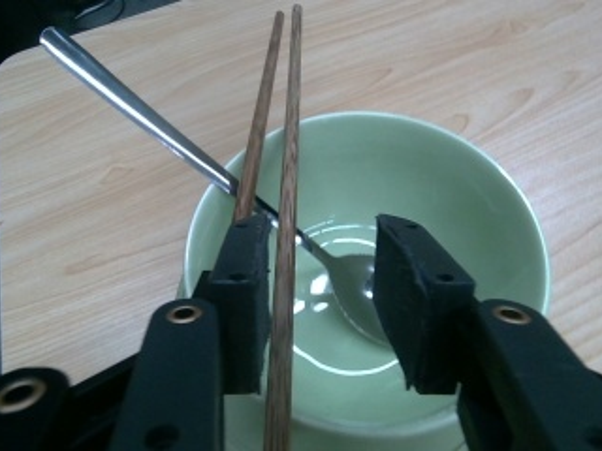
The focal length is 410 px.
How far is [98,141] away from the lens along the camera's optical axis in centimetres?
27.1

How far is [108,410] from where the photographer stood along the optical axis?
6.3 cm

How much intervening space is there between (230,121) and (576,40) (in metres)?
0.25

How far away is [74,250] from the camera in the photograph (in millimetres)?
225

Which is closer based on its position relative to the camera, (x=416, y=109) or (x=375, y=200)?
(x=375, y=200)

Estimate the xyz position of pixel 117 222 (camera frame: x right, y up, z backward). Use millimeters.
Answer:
(-108, 2, -234)

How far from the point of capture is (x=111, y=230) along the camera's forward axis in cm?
23.2

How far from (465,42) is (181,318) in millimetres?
311

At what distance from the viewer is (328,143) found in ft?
0.58

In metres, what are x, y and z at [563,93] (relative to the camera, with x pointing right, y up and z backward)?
(0.169, 0.085, -0.269)

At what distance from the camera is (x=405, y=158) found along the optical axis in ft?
0.58

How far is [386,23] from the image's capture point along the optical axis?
1.050ft

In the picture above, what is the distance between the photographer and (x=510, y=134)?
0.830 feet

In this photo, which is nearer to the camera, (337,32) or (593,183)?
(593,183)

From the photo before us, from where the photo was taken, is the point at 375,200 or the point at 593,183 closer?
the point at 375,200

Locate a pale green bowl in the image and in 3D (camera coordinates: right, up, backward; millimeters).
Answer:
(448, 160), at (59, 26, -166)

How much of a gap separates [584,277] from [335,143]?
5.45 inches

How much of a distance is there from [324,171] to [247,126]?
0.11 m

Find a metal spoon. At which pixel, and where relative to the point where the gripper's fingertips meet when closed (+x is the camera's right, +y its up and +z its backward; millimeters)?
(128, 104), offset (-66, 50, -28)
